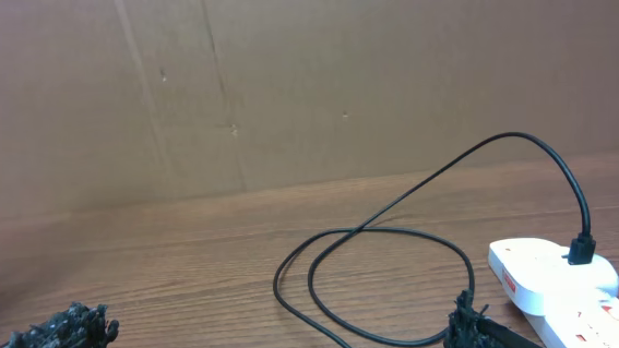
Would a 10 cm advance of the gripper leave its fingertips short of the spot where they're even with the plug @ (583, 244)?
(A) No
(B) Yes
(B) Yes
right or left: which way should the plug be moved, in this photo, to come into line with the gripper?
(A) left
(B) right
(A) left
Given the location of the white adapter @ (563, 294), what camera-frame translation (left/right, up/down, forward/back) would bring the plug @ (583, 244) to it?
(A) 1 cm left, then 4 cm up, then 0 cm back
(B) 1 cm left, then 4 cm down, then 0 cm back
(B) 1 cm left, then 4 cm down, then 0 cm back
